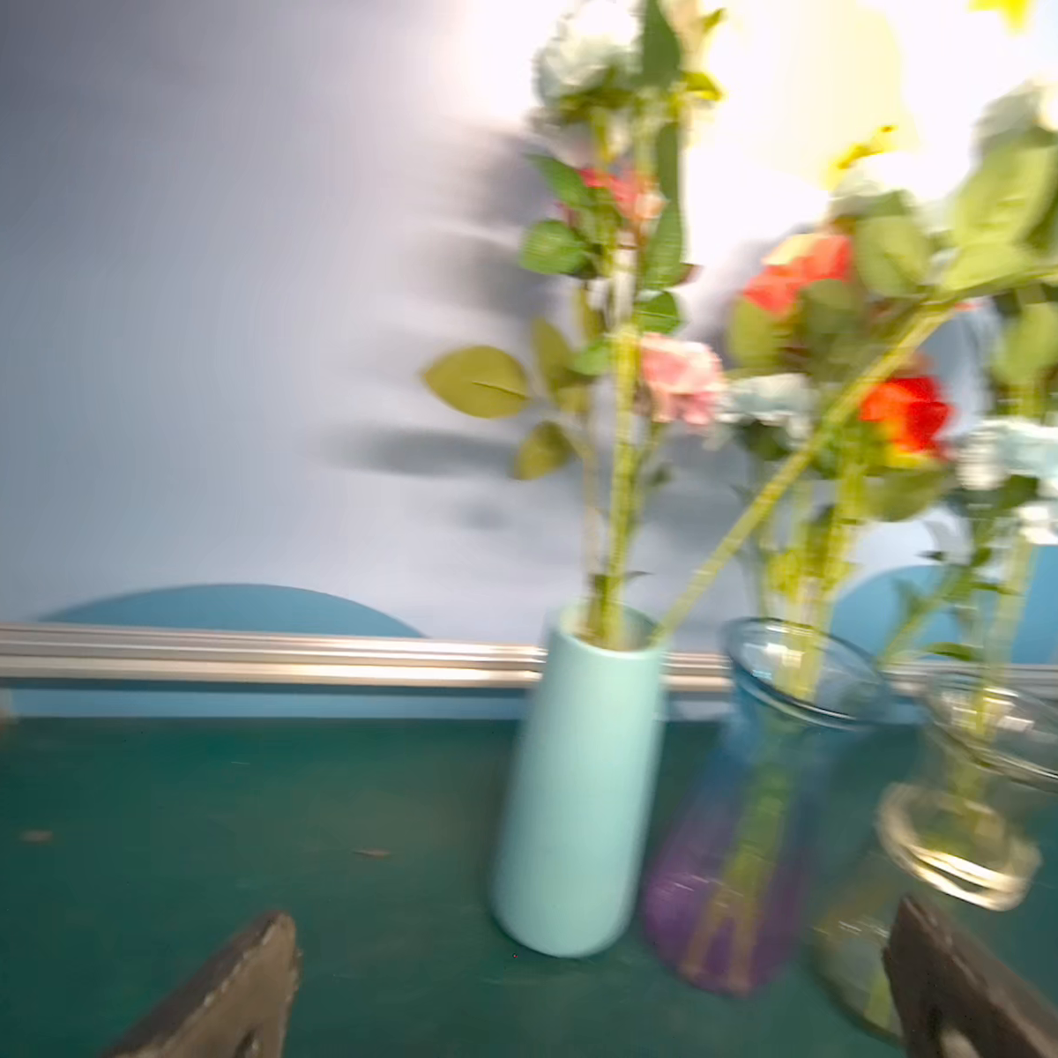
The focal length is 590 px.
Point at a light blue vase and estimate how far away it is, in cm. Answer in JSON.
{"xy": [587, 747], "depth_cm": 32.1}
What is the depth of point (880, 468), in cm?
35.0
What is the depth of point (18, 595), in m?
0.46
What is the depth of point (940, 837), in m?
0.33
